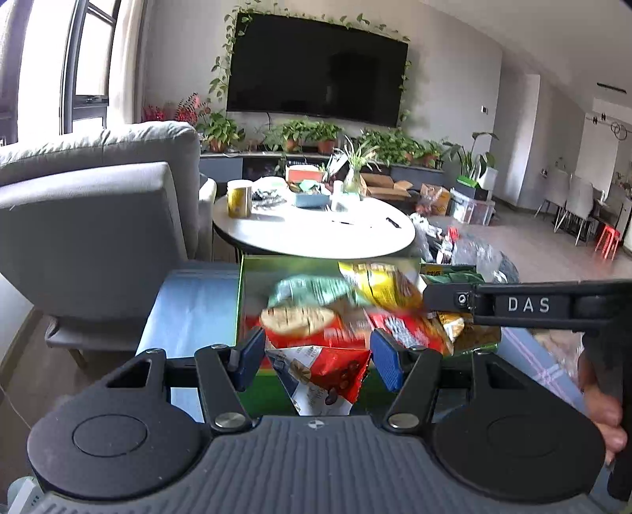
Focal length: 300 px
[request] Camera distance of the surface at (181,297)? Use a full sentence.
[reply] In camera coordinates, the surface at (181,297) has a depth of 41 cm.
[request] depth from camera for the surface at (514,68)
Tell me briefly.
[reply] The scene depth at the surface at (514,68) is 274 cm.
[request] Checking: how far is the surface at (283,146) from the surface at (305,286)? Use a full sentence.
[reply] Between the surface at (283,146) and the surface at (305,286), the distance is 220 cm.
[request] Quick one: depth of the surface at (305,286)? Use a full sentence.
[reply] The camera is separated from the surface at (305,286) by 37 cm.
[request] Say the depth of the surface at (261,393). Use a full sentence.
[reply] The distance from the camera to the surface at (261,393) is 24 cm.
[request] At what distance from the camera does the surface at (274,101) appear? Use a full sentence.
[reply] The surface at (274,101) lies at roughly 223 cm from the camera.
